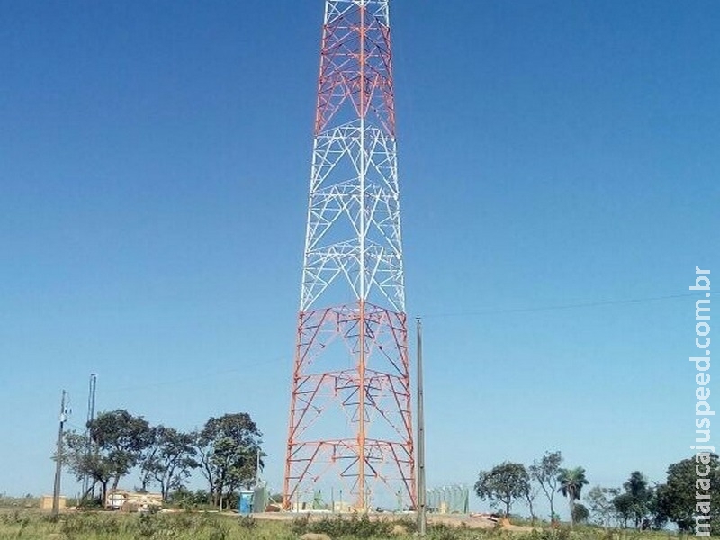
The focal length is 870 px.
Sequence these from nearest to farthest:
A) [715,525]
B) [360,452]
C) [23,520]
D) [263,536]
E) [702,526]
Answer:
[263,536], [23,520], [360,452], [702,526], [715,525]

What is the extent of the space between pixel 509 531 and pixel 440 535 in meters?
7.15

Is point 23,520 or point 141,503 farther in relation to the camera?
point 141,503

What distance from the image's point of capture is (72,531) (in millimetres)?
27047

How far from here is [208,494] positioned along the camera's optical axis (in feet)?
238

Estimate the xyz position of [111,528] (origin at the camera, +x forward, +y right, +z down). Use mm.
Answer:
(28141, -8049, 8370)

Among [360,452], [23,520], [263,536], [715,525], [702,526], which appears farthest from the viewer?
[715,525]

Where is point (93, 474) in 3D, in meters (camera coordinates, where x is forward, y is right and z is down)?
(76.31, -23.41, 17.96)

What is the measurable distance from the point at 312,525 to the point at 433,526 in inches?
188

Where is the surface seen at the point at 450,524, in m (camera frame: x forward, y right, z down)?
(36.00, 3.74, 10.52)

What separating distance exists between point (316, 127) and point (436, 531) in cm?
2420

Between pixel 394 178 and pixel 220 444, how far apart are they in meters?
40.8

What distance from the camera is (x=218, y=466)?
77375 mm

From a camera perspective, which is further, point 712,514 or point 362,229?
point 712,514

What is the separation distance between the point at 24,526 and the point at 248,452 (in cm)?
4971

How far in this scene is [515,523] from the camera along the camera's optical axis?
48.6 meters

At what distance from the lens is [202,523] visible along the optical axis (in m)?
32.0

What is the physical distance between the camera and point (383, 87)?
46.6 metres

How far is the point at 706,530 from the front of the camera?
5228 cm

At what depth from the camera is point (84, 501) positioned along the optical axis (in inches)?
2662

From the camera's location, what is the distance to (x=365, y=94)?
45.9 m

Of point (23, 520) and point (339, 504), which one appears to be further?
point (339, 504)

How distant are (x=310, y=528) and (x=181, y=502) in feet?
120
